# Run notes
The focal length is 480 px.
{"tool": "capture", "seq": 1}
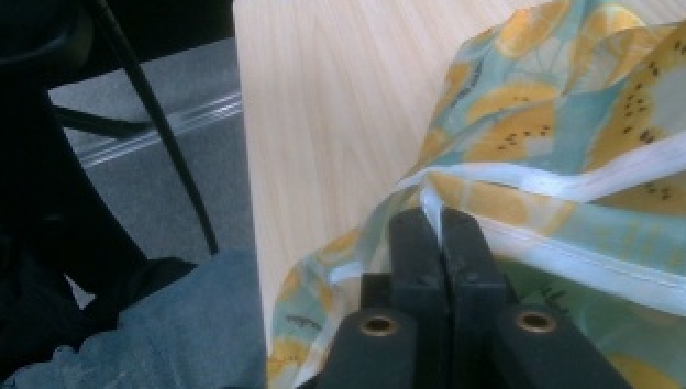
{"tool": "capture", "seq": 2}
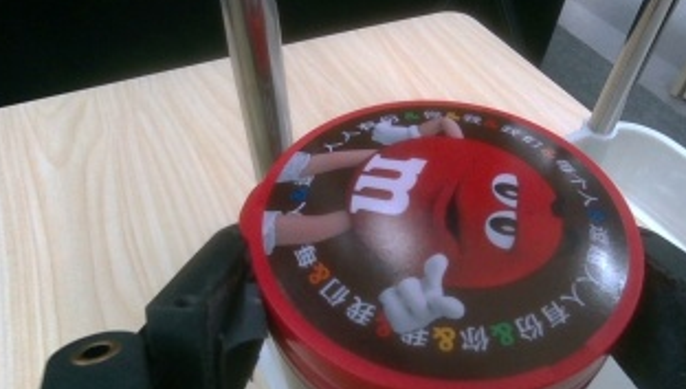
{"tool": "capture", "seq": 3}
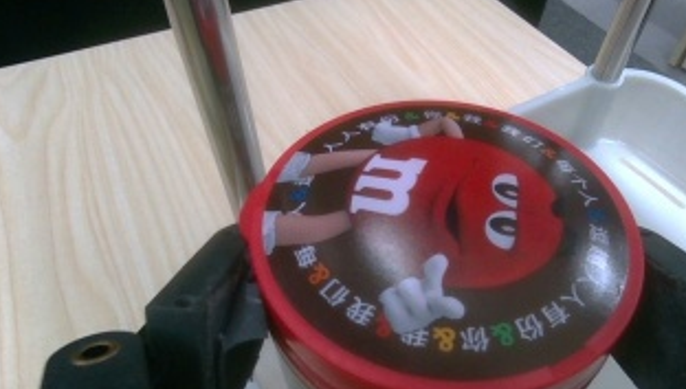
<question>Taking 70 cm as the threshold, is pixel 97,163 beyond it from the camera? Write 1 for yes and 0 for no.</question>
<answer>0</answer>
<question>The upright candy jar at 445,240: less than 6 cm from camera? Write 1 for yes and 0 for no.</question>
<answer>0</answer>
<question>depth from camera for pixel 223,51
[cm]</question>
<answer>10.1</answer>
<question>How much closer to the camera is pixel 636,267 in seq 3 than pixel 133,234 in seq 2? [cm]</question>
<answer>20.9</answer>
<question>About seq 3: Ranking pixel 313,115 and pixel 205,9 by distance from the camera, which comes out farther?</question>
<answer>pixel 313,115</answer>
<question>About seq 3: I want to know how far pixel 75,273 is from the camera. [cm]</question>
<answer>23.5</answer>
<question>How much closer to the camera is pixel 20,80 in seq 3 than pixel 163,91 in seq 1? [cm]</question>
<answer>133.2</answer>
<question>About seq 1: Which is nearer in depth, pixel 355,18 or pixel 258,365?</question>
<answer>pixel 258,365</answer>
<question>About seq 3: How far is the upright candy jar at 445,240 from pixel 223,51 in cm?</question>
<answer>6.0</answer>
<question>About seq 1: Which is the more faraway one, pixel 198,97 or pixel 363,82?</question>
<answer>pixel 198,97</answer>
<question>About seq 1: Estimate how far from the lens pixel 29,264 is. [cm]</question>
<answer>42.3</answer>
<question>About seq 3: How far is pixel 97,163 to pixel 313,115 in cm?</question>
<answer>12.6</answer>
